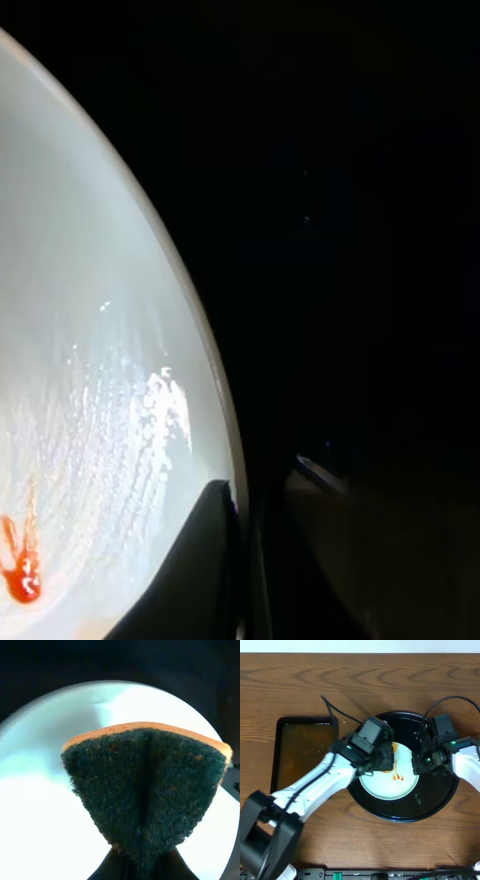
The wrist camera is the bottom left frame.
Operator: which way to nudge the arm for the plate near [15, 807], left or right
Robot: That's left.
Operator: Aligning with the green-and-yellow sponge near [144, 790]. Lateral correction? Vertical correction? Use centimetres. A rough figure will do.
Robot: Translate 0cm to the right and 3cm up.
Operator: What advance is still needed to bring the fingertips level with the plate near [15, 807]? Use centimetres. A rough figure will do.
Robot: Approximately 4cm.
